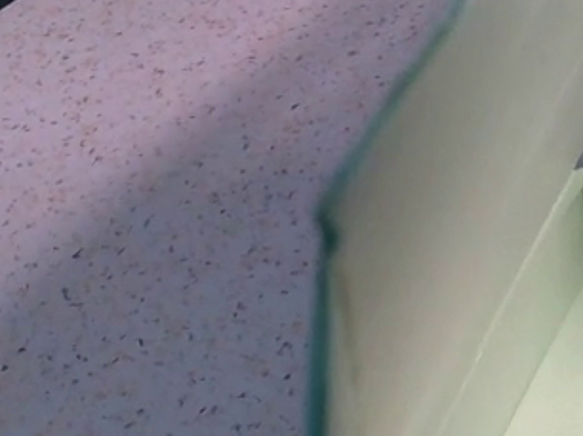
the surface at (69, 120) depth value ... 34.9 cm
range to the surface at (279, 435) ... 23.4 cm
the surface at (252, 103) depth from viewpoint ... 33.5 cm
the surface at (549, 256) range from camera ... 23.1 cm
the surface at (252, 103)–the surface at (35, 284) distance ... 11.9 cm
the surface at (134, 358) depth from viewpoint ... 26.2 cm
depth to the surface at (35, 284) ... 29.2 cm
